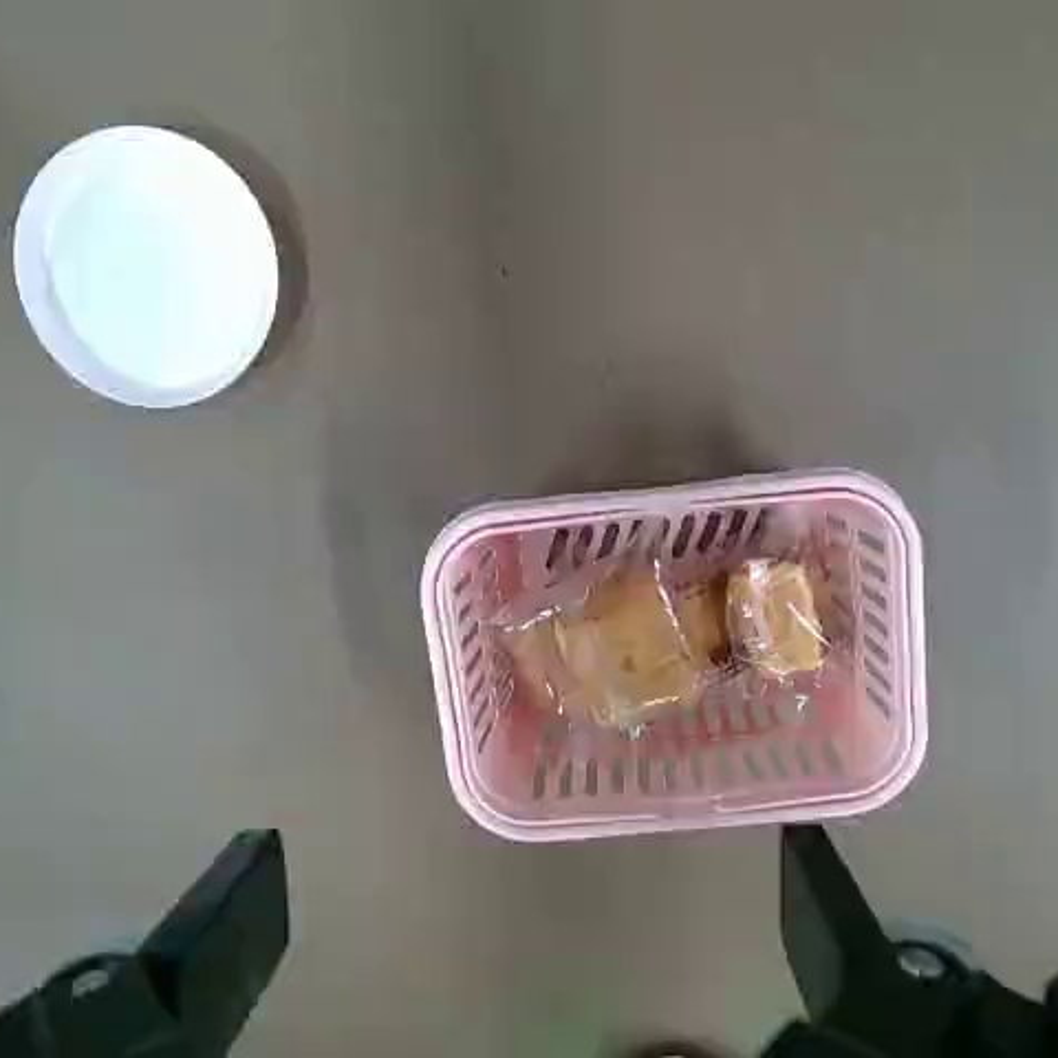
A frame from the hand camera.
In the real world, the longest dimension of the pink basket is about 0.270 metres.
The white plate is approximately 0.184 metres in width.
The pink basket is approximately 0.186 metres in width.
